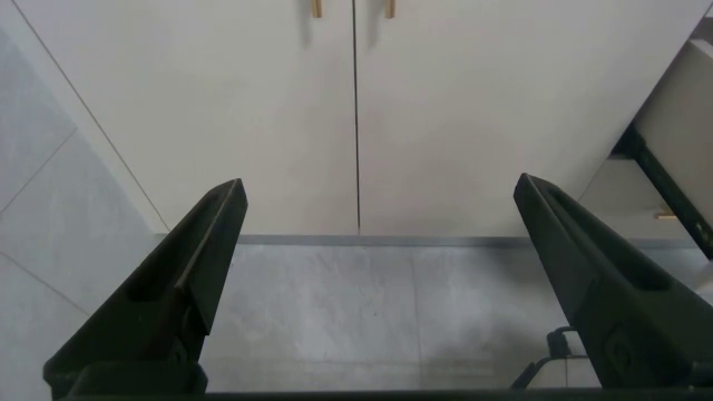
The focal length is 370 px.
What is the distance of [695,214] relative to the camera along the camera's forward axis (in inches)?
17.43

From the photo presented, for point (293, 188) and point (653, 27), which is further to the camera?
point (293, 188)

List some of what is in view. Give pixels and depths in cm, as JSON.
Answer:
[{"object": "cabinet doors", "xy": [447, 111], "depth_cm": 51.0}]

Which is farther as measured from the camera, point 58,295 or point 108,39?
point 58,295

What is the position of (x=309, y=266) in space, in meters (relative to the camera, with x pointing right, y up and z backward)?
(-0.096, -0.131, -0.778)

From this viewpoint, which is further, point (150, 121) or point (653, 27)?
point (150, 121)

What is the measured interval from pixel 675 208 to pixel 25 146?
0.835m

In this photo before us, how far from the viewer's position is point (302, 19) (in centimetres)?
41.4

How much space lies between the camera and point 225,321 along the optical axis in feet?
2.281

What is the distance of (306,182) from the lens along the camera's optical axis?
61.2 centimetres

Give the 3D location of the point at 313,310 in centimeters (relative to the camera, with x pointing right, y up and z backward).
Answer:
(-8.0, -20.5, -71.4)

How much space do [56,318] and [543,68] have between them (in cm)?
73.1

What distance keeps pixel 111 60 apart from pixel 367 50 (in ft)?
1.034

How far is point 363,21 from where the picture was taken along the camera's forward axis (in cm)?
41.7

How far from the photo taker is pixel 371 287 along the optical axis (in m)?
0.748

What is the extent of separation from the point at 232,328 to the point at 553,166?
2.079 feet

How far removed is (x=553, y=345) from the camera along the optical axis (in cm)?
50.6

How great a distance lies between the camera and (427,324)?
2.290 ft
